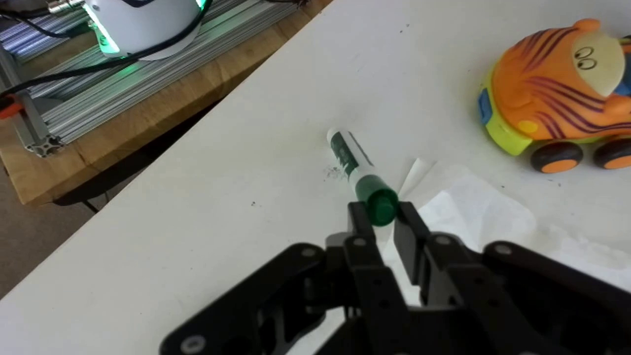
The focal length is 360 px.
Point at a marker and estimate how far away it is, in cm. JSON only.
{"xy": [375, 194], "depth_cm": 16.9}
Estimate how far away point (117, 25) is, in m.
0.510
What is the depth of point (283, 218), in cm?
25.2
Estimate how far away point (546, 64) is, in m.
0.220
